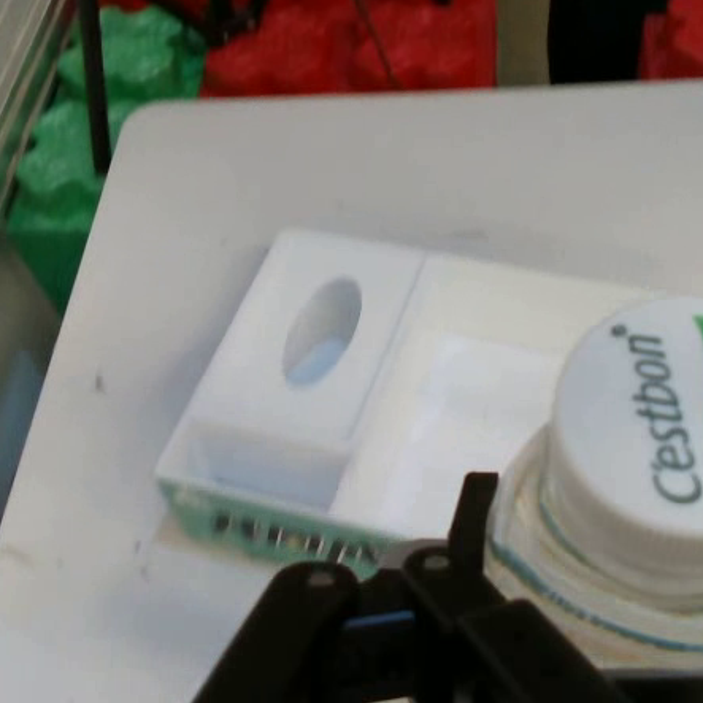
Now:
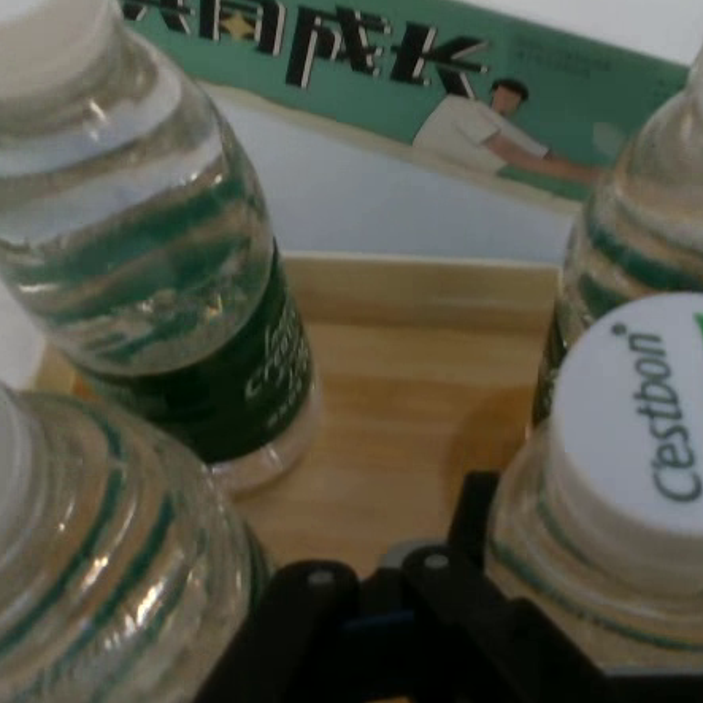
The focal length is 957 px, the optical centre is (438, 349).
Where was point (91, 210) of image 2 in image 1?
out of view
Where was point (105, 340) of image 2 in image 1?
out of view
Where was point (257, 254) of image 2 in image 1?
out of view
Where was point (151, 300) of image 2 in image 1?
out of view
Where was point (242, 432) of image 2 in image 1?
out of view
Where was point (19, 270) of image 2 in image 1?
out of view
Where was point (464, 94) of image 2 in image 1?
hidden
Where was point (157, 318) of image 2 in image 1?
out of view
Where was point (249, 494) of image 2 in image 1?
out of view
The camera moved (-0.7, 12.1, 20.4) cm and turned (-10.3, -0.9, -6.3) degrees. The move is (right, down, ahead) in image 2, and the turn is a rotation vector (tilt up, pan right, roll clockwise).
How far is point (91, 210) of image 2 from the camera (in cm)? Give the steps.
In image 1: out of view, so can't triangulate
Estimated depth ≈ 18.4 cm
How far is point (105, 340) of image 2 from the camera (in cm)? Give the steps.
In image 1: out of view, so can't triangulate
Estimated depth ≈ 21.6 cm
